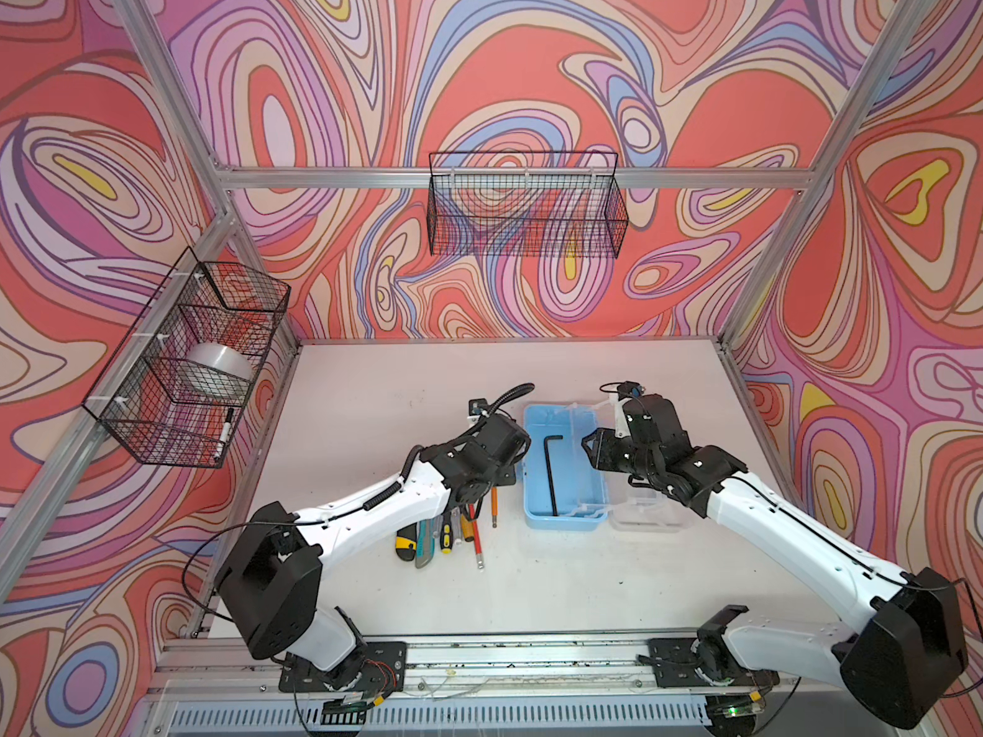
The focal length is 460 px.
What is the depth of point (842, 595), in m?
0.437
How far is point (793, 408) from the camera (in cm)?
101.2
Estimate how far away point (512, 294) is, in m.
1.178
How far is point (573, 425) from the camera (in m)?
0.954
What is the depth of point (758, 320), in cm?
115.1
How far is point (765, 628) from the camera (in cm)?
59.5
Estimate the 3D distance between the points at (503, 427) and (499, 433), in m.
0.011
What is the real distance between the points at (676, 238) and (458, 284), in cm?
52.7
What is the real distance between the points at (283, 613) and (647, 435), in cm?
47.7
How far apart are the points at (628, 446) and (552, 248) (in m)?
0.578
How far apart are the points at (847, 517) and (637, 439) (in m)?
0.549
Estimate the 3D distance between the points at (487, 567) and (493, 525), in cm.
10.8
